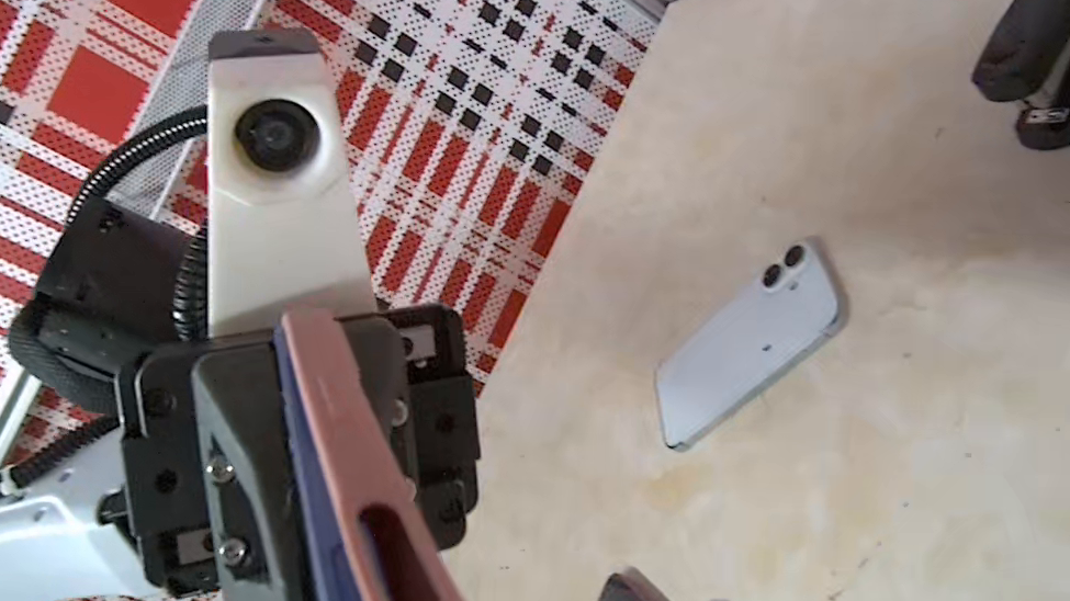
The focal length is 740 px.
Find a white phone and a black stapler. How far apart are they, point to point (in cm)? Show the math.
White phone: at (779, 317), depth ≈ 45.0 cm
Black stapler: at (1058, 43), depth ≈ 33.0 cm
Offset across the image ≈ 14.8 cm
Depth offset = 45.0 - 33.0 = 12.0 cm
Straight-line distance = √(offset across the image² + depth offset²) = √(14.8² + 12.0²) = 19.1 cm
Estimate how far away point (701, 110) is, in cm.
66.2
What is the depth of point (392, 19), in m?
0.81
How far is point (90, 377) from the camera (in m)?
0.28
